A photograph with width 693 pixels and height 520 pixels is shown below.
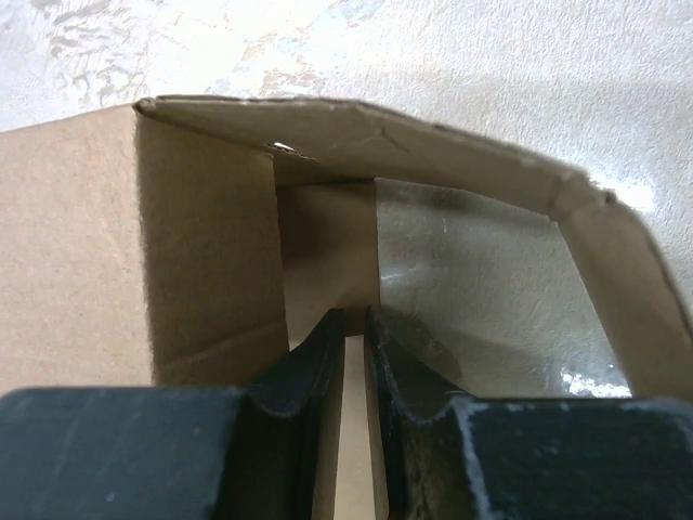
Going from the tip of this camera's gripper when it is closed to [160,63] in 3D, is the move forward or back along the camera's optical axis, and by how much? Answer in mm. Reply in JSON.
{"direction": "forward", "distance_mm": 43}

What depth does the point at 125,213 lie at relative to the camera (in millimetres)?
88

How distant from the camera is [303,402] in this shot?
0.071 meters

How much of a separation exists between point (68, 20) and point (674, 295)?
0.288 meters

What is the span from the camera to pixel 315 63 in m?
0.163

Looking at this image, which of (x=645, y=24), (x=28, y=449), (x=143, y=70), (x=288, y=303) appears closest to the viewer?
(x=28, y=449)

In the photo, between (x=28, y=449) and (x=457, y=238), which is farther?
(x=457, y=238)

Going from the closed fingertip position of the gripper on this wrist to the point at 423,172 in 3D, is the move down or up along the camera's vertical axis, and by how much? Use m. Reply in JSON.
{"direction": "up", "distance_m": 0.049}

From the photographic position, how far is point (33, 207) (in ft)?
0.315

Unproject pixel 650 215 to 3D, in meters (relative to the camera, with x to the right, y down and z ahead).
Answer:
(0.088, -0.015, 0.126)

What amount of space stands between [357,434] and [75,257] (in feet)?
0.391

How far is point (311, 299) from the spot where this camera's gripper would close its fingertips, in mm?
26

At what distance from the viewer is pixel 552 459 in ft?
0.099

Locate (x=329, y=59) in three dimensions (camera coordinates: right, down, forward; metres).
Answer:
(-0.010, -0.079, 0.161)

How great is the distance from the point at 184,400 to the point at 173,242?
0.069 meters

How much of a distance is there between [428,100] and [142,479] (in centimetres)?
14.5

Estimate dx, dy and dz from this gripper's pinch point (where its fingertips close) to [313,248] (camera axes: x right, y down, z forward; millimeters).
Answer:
(-15, -25, 17)

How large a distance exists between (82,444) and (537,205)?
13.4 centimetres

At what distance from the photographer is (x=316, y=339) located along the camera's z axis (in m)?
0.112

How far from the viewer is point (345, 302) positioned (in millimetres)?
165

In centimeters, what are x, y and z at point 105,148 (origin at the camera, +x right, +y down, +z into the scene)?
(-5.2, -2.5, 8.8)

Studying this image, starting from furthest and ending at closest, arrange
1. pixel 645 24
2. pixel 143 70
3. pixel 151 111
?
pixel 143 70 → pixel 645 24 → pixel 151 111

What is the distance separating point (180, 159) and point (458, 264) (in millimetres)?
95

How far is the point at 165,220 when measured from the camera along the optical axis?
0.092m

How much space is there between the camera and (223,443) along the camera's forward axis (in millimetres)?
34

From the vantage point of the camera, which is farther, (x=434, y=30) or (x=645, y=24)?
(x=434, y=30)
